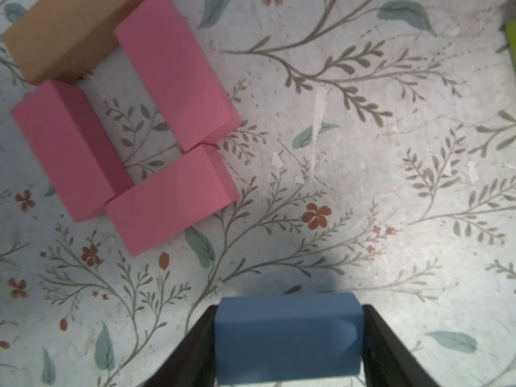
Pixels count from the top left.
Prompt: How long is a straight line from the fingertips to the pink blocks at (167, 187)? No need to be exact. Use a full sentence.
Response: Measured at the fingertips, my distance to the pink blocks at (167, 187) is 8 centimeters.

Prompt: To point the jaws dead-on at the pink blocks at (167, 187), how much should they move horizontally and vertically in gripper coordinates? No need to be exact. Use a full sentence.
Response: The alignment correction needed for the pink blocks at (167, 187) in the tool frame is 6 centimeters to the left and 4 centimeters up.

